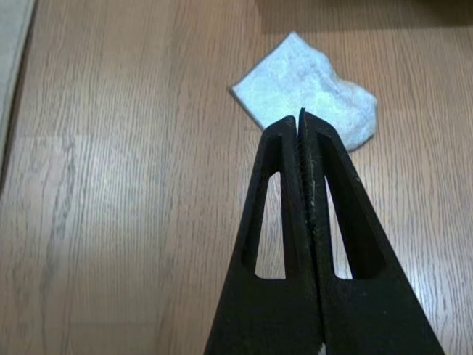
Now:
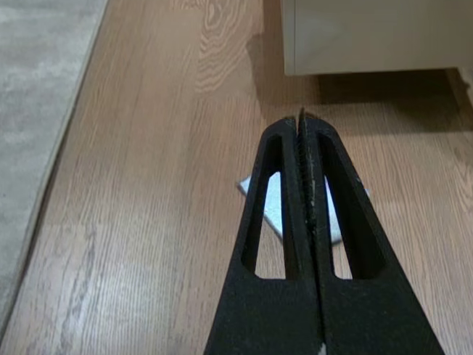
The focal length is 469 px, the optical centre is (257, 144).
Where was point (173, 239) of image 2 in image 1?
[160, 152]
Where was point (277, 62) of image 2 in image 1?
out of view
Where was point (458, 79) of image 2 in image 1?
out of view
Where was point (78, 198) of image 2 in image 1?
[51, 105]
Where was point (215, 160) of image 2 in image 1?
[204, 60]
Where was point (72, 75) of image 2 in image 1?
out of view
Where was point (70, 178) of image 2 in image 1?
[40, 81]
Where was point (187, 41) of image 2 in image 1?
out of view
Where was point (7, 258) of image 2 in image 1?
out of view
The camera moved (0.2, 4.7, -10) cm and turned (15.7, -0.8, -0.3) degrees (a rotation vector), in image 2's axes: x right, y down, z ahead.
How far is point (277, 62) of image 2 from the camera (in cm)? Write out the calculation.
Match in image 1: out of view, so can't triangulate
Depth ≈ 109.0 cm
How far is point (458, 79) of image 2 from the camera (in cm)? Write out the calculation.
Match in image 1: out of view, so can't triangulate
Depth ≈ 103.6 cm
